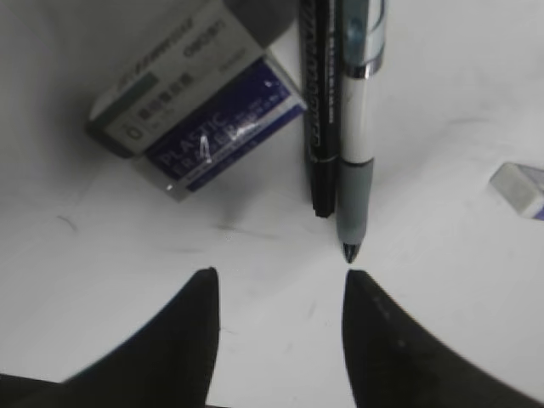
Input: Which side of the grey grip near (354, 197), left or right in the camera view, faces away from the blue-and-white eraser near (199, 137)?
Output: Right.
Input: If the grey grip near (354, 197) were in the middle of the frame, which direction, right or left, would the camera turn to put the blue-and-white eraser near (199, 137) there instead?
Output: Left.
